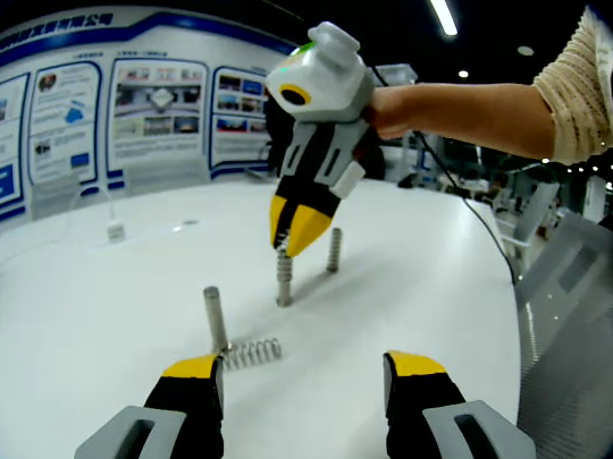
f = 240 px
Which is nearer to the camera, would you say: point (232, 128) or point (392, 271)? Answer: Point (392, 271).
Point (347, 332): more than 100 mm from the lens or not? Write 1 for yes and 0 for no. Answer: 1
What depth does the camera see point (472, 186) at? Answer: About 3405 mm.
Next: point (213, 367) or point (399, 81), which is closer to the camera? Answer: Point (213, 367).
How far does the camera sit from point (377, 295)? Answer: About 264 mm.
